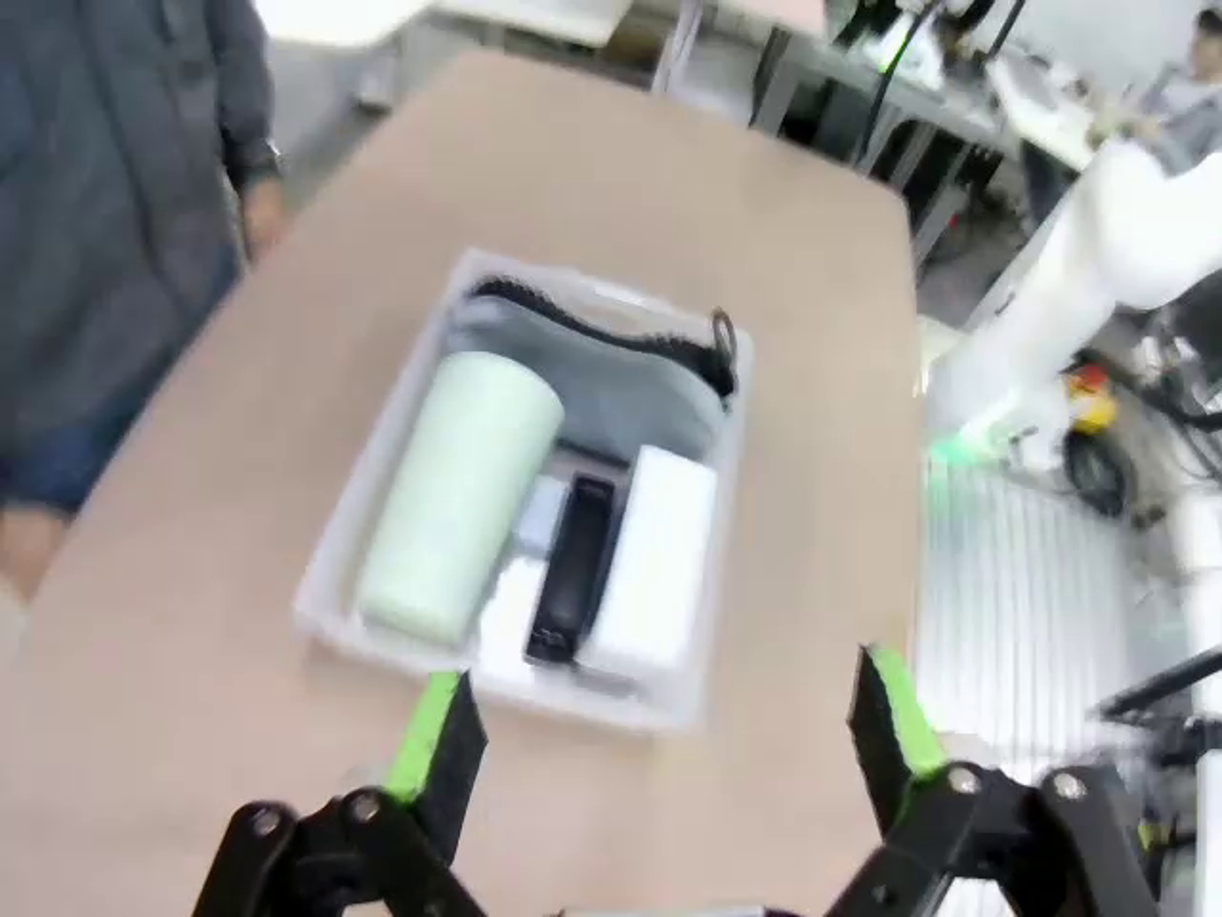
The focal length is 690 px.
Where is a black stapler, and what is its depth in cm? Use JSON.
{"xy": [573, 566], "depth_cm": 41.3}
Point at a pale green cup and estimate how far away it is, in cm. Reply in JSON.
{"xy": [457, 491], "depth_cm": 36.2}
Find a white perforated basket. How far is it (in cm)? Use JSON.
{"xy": [369, 514], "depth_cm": 36.7}
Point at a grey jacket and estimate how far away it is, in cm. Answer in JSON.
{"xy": [107, 172], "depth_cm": 31.3}
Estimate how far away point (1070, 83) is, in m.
1.80
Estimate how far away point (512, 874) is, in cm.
34.8
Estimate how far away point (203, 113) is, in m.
0.39
